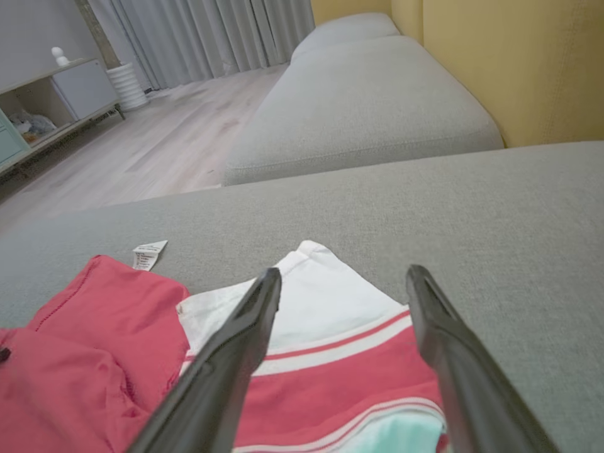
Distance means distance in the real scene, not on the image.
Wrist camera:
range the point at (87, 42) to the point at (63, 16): 0.24 meters
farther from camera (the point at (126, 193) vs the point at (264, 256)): The point at (126, 193)
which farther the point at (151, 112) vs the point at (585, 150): The point at (151, 112)
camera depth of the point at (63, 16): 2.79 meters
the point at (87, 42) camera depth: 2.99 meters
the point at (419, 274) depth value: 0.10 meters
